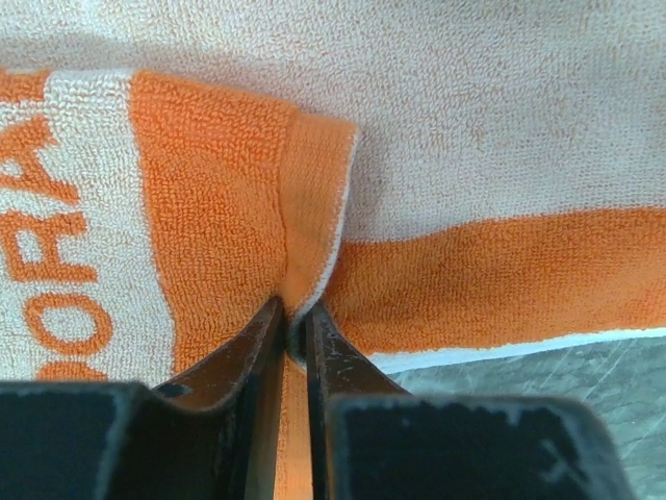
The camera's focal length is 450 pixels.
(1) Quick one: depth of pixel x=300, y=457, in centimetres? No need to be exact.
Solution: Measured from the camera, pixel x=300, y=457 is 17 centimetres away.
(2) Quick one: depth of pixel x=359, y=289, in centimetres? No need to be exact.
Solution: Measured from the camera, pixel x=359, y=289 is 15 centimetres away.
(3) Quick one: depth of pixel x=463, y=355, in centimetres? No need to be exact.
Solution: Measured from the camera, pixel x=463, y=355 is 16 centimetres away.
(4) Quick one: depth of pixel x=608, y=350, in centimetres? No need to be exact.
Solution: Measured from the camera, pixel x=608, y=350 is 17 centimetres away.
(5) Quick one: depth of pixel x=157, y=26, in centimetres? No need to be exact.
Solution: Measured from the camera, pixel x=157, y=26 is 11 centimetres away.
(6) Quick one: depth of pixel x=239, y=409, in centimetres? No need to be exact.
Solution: Measured from the camera, pixel x=239, y=409 is 6 centimetres away.
